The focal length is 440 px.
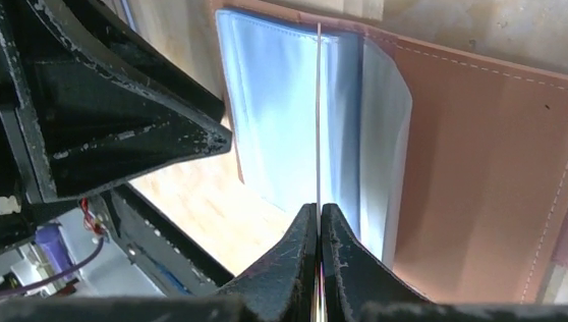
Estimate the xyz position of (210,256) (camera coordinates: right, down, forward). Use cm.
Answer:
(-6.0, 7.9, 37.8)

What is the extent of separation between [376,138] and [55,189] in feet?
0.43

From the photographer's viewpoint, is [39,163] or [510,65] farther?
[39,163]

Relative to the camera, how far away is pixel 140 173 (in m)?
0.21

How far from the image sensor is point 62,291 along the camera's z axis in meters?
1.04

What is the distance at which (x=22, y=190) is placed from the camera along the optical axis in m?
0.18

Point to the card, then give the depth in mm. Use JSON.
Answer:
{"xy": [319, 108], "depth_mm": 164}

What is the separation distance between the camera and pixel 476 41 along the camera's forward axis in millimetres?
117

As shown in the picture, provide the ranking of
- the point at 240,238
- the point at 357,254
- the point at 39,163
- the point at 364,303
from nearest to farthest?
the point at 364,303
the point at 357,254
the point at 39,163
the point at 240,238

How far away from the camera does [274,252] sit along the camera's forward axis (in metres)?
0.10

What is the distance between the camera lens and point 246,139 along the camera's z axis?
0.705 feet

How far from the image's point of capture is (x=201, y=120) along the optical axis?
0.20 metres

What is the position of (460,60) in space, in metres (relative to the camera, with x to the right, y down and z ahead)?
(0.052, -0.029, 0.124)

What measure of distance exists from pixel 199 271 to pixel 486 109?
333 millimetres

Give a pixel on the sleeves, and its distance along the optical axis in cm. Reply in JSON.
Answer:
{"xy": [269, 108], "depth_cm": 18.9}

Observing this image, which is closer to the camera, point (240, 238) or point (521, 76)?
point (521, 76)

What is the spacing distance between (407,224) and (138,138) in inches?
4.75

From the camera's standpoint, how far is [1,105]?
16.1 cm
